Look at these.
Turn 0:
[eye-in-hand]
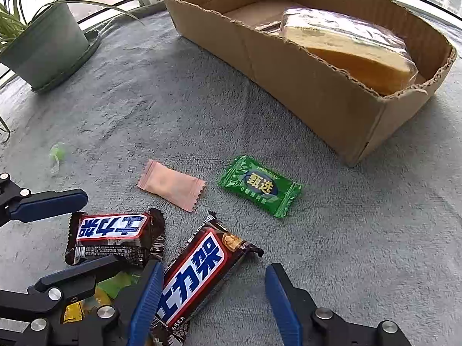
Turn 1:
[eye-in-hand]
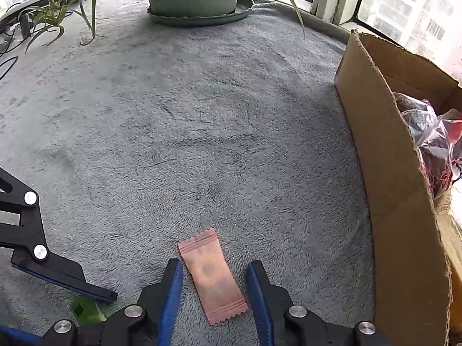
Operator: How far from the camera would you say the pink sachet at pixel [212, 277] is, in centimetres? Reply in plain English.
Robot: 12.1 centimeters or so.
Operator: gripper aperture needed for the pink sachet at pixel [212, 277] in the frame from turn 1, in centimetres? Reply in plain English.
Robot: I'd put it at 2.0 centimeters.
